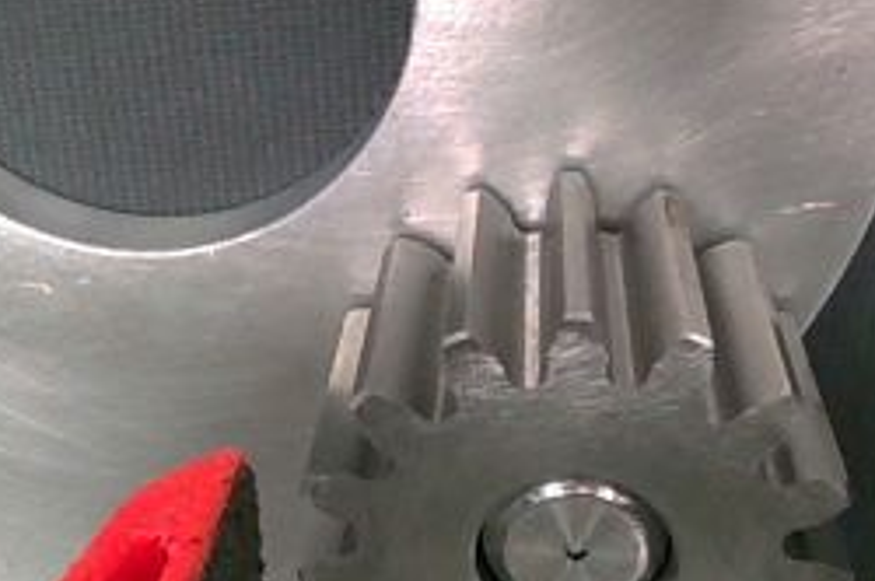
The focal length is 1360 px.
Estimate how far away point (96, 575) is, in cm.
8.2
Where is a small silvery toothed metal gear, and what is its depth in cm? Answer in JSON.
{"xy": [579, 477], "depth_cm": 9.7}
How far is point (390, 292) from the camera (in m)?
0.11
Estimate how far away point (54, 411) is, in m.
0.13
